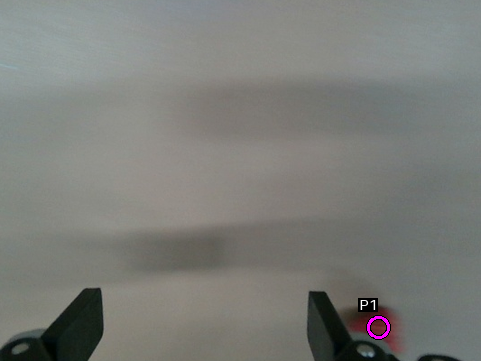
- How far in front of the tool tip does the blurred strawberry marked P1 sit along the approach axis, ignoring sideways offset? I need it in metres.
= 0.048
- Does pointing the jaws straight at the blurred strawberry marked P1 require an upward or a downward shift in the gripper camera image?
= down
